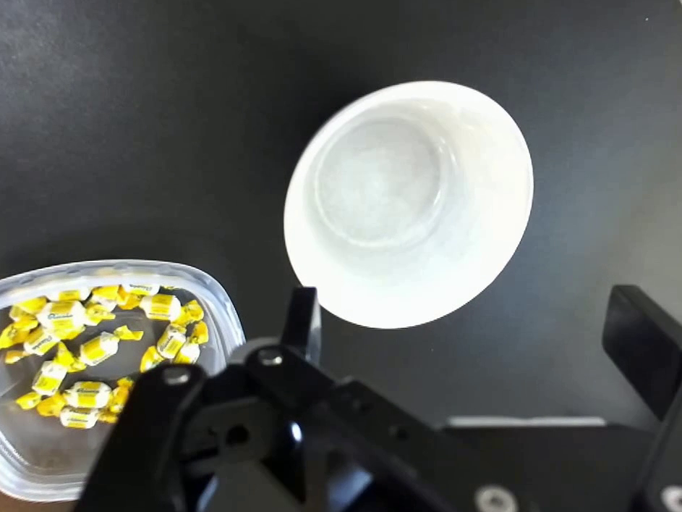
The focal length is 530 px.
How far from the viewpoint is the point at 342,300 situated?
0.37 m

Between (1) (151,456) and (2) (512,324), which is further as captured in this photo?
(2) (512,324)

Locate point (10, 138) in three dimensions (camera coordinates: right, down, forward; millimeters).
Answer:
(-197, -70, 329)

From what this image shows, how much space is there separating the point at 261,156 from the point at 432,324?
215 mm

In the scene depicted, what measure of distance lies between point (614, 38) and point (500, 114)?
0.16 metres

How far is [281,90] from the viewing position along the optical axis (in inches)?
14.09

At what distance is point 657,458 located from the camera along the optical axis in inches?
2.92

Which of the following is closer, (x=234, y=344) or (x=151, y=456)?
(x=151, y=456)

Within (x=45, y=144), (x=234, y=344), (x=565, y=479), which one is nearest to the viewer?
(x=565, y=479)

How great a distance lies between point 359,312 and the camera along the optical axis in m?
0.37

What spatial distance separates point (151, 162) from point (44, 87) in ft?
0.23

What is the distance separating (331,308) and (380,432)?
27.5cm

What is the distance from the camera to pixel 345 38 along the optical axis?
35.4 centimetres

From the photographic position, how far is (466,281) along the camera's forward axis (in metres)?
0.39

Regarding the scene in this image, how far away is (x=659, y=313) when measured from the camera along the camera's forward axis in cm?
13.2

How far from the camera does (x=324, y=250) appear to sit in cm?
39.1

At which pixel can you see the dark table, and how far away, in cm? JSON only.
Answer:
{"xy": [155, 142], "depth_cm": 35.2}

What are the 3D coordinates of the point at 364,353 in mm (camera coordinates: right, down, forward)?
(21, 86, 470)
